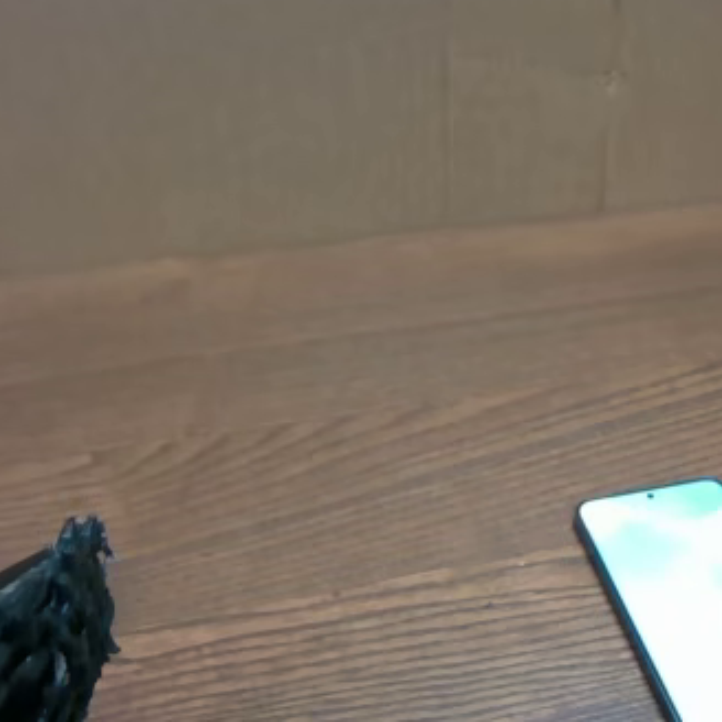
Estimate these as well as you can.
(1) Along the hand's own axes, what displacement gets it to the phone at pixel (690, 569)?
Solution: Right: 3.9in, down: 5.8in and forward: 6.0in.
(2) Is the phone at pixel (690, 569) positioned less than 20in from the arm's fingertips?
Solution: Yep.
